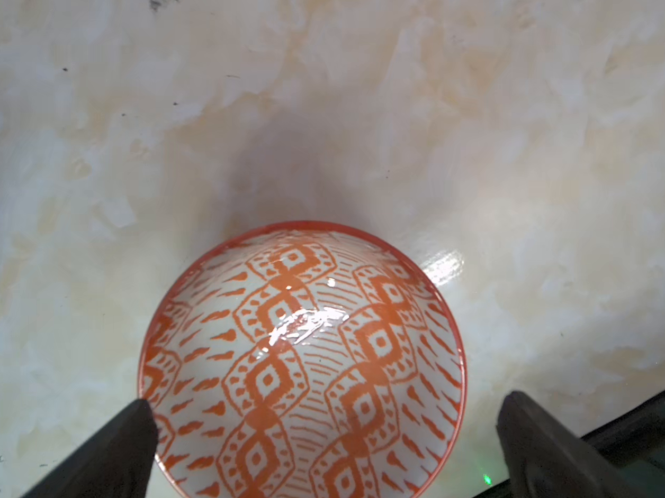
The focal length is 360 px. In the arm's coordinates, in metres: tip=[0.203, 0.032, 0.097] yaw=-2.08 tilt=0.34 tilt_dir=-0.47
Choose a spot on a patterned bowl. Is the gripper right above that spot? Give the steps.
Patterned bowl: pixel (306, 328)
Going straight down, the gripper lands at: (327, 302)
Offset right in the picture: about -0.010 m
Offset up in the picture: about -0.013 m
Picture right, in the arm's axes = (cos(yaw), sin(yaw)) = (cos(-2.08), sin(-2.08)) = (-0.487, -0.873)
Picture up, in the arm's axes = (-sin(yaw), cos(yaw)) = (0.873, -0.487)
Move = offset right * picture right + offset up * picture up = -0.010 * (-0.487, -0.873) + (-0.013) * (0.873, -0.487) = (-0.006, 0.015) m
New position = tip + move = (0.203, 0.032) + (-0.006, 0.015) = (0.197, 0.047) m
Distance to move = sqrt((-0.006)^2 + 0.015^2) = 0.016 m
Lined up (within 0.02 m)? 0.016 < 0.02, so yes
